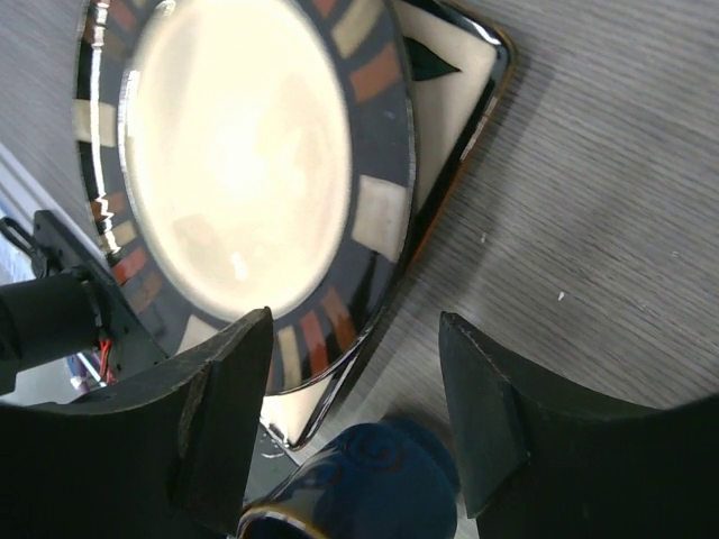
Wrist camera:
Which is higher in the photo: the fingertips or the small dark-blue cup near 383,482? the fingertips
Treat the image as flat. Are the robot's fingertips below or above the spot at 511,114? below
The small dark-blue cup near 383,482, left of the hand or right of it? right
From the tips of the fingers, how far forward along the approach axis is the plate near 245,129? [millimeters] approximately 97 mm
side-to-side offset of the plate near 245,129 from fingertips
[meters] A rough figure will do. left: 0.05 m
